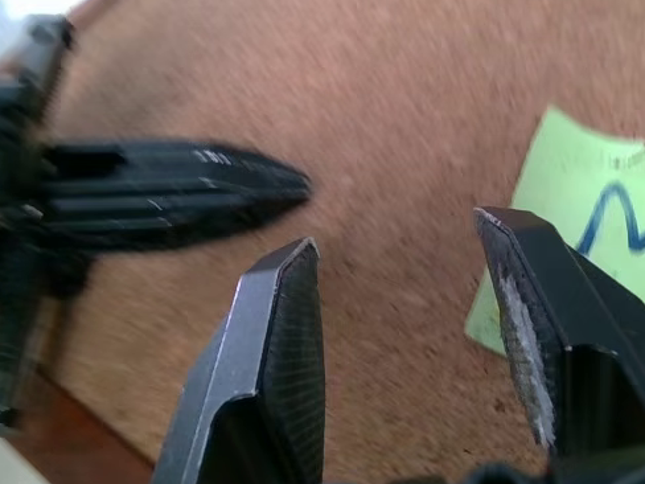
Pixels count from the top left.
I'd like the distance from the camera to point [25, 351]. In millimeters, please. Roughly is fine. 146 mm.
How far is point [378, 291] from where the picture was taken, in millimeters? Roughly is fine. 153 mm.
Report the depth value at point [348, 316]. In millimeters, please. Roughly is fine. 150 mm.
